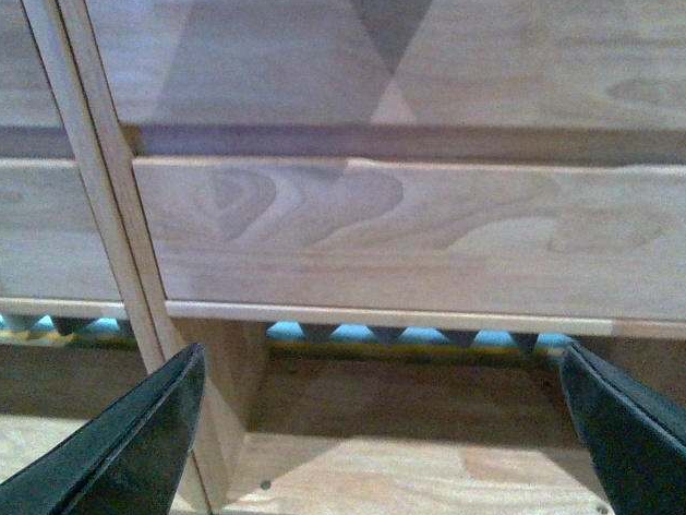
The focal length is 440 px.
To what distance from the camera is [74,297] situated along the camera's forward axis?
0.411m

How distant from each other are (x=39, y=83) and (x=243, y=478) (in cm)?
53.4

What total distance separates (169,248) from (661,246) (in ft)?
1.312

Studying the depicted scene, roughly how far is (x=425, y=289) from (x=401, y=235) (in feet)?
0.189

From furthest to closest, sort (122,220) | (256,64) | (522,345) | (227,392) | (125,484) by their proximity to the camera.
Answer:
(522,345)
(227,392)
(122,220)
(256,64)
(125,484)

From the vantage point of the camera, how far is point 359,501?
1.919 ft

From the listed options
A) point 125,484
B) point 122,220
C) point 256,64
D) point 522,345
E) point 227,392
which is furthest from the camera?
point 522,345

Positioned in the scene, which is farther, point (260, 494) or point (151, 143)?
point (260, 494)

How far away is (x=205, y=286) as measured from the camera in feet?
1.282

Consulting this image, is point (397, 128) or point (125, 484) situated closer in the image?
point (125, 484)

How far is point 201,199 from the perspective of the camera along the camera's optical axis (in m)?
0.345

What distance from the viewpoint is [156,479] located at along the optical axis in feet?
0.261

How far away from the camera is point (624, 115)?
11.19 inches

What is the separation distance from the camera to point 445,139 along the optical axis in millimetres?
303

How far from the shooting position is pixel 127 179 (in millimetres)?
343

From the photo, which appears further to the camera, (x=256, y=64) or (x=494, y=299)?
(x=494, y=299)

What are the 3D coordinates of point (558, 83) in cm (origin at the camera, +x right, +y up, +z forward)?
(13.9, 11.2, 27.7)

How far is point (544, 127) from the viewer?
293 mm

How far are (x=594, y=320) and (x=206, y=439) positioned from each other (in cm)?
43.8

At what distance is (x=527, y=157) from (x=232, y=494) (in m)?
0.559

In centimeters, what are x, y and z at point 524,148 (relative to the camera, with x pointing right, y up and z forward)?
(12.7, 7.6, 30.3)

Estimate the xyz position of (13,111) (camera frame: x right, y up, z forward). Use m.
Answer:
(-0.244, 0.108, 0.320)

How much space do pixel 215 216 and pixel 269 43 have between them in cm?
14.0
